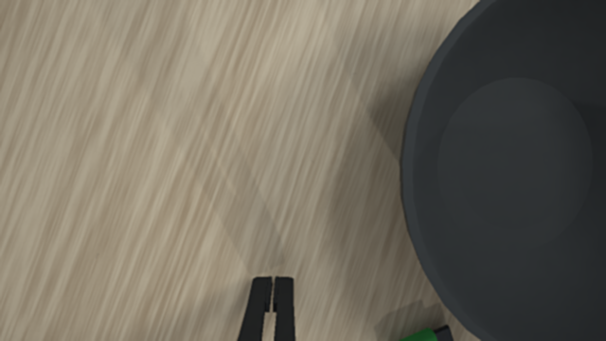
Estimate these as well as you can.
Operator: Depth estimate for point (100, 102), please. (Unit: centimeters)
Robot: approximately 14.9 centimeters
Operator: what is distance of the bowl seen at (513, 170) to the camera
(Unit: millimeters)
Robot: approximately 174 millimeters
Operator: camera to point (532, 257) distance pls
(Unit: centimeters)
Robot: approximately 17.5 centimeters
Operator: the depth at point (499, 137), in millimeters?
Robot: approximately 173 millimeters
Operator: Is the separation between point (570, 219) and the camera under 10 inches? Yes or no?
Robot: yes
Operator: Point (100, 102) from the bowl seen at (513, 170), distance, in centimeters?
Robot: approximately 15.2 centimeters
